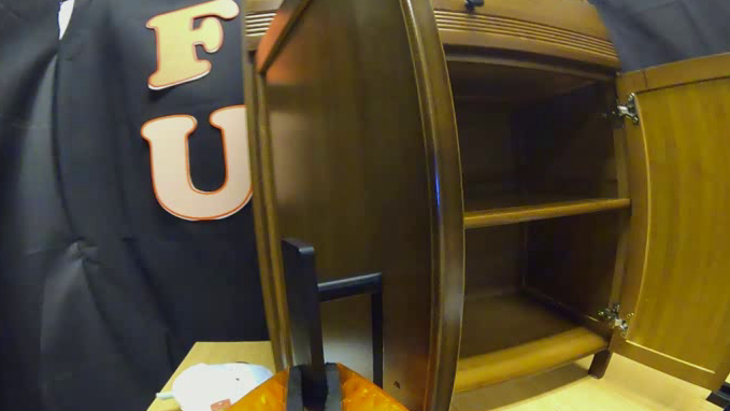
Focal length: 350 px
Input: So how far away from us is pixel (292,269) in this picture in cm?
Output: 12.1 centimeters
Input: Compared with pixel (75,286), is the wooden shoe cabinet at (528,25) closer to the camera? (Y/N)
Output: Y
Input: Distance of pixel (568,32) relative to the wooden shoe cabinet at (528,25) in cm?
Output: 7.9 centimeters
Input: What is the distance between the camera and pixel (77,396) in cm?
Output: 50.6 centimeters
Input: how far between pixel (292,269) and pixel (204,69)
I need it in cm.
Output: 84.2 centimeters
